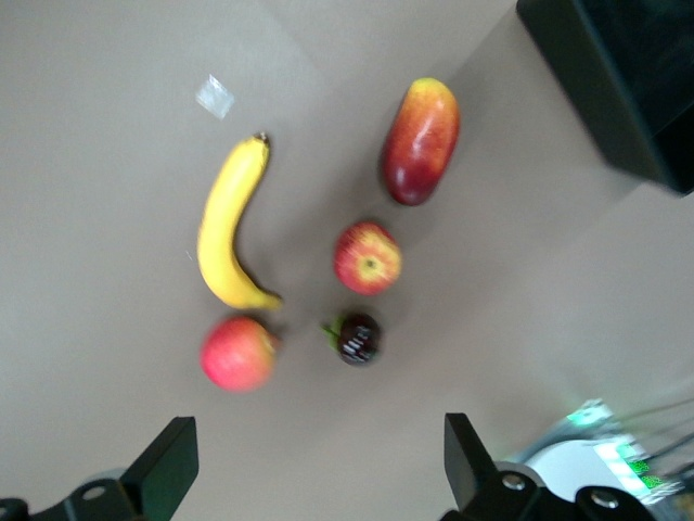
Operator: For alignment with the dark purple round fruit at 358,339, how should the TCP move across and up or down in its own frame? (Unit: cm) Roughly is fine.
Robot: 2 cm right, then 5 cm down
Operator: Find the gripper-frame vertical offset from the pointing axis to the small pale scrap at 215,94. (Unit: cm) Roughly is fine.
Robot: 20 cm up
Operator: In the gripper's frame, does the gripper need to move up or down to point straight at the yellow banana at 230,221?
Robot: Up
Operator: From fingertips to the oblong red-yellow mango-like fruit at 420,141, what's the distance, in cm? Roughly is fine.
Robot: ~30 cm
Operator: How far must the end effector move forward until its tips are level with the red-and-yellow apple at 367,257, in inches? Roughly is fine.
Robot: ~10 in
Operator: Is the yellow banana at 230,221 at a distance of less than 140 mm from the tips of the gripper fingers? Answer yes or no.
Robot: No
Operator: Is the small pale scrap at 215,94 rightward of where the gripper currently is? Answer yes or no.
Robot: No
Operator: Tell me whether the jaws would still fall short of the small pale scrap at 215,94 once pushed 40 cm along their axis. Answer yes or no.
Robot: No
